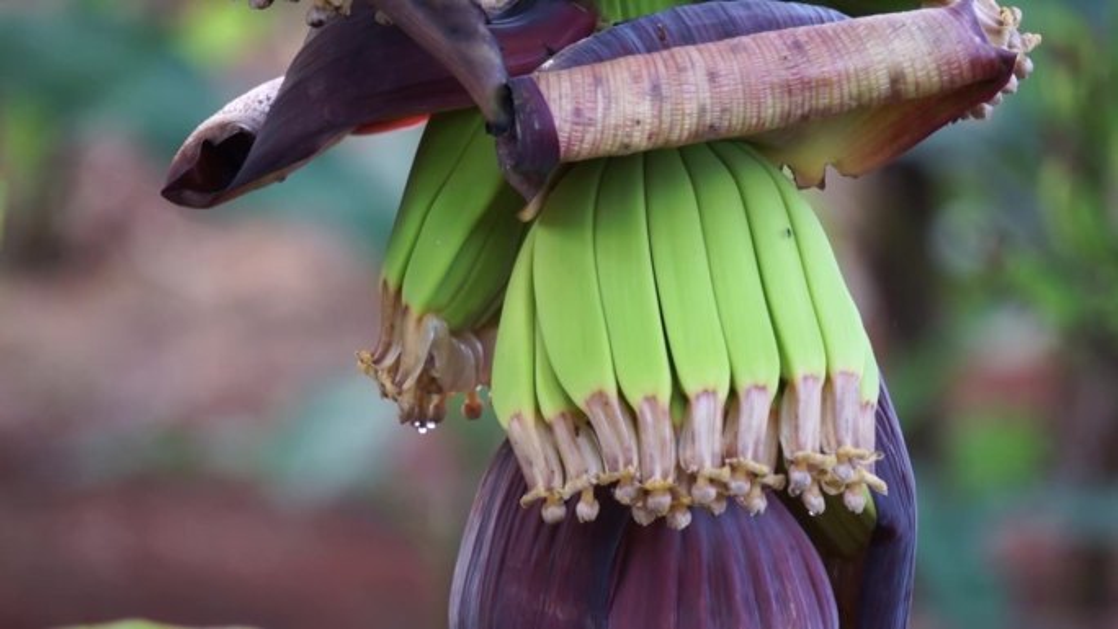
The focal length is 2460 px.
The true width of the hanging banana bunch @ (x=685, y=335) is 144 mm.
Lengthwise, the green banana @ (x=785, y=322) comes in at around 131 mm.
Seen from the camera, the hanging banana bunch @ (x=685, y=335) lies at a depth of 851 mm.
